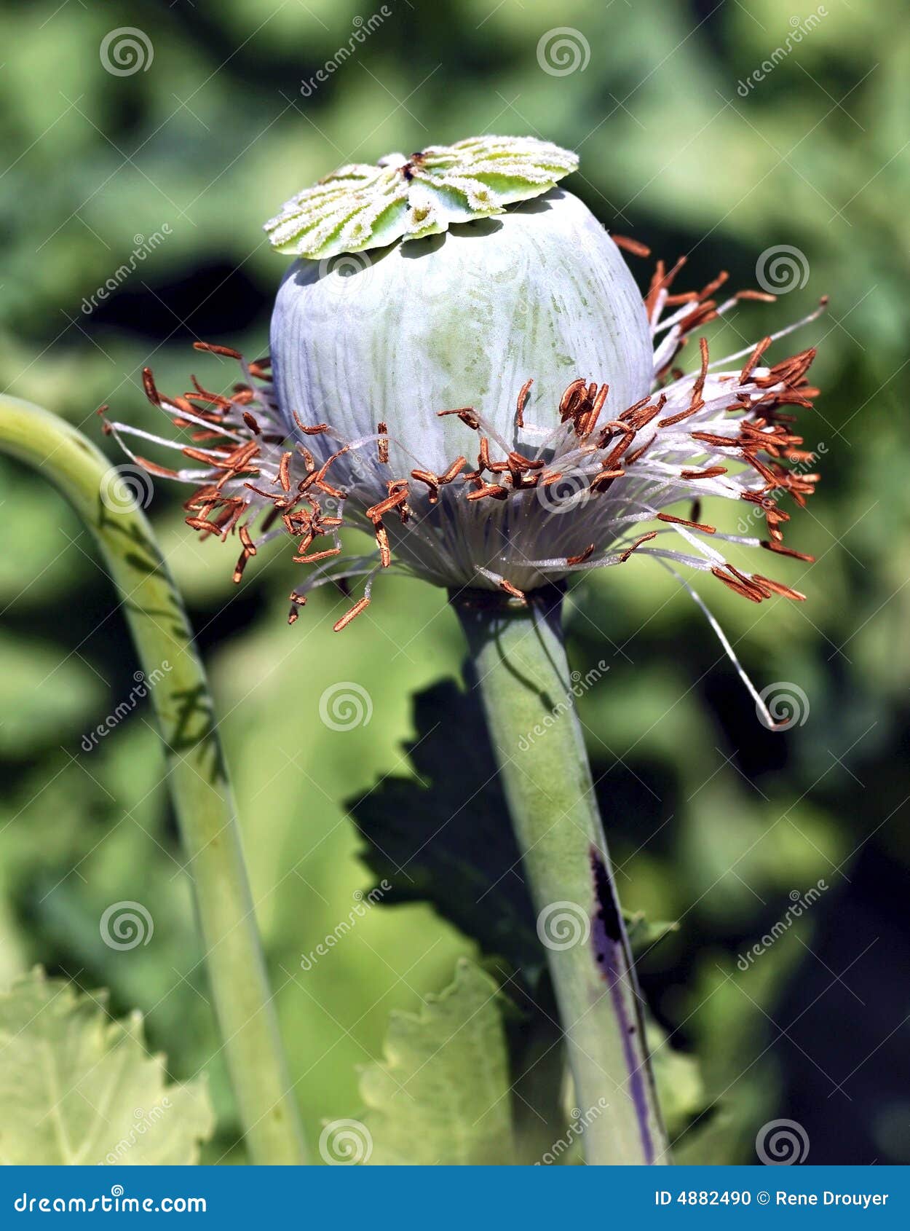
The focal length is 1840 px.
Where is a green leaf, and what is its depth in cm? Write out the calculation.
Pixel: (460, 835)
Edges: (413, 699), (539, 977)
Span in the image = √((539 - 413)² + (977 - 699)²) = 305 px
Physical span ≈ 3.3 cm
Distance = focal length × physical span / span in the image = 1840 × 3.3 / 305 = 19.9 cm
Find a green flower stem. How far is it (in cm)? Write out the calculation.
Pixel: (566, 868)
Edges: (502, 597), (635, 1159)
Span in the image = √((635 - 502)² + (1159 - 597)²) = 578 px
Physical span ≈ 4.7 cm
Distance = focal length × physical span / span in the image = 1840 × 4.7 / 578 = 15.0 cm
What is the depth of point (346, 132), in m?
0.230
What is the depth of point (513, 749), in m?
0.147
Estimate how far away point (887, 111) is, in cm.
22.3
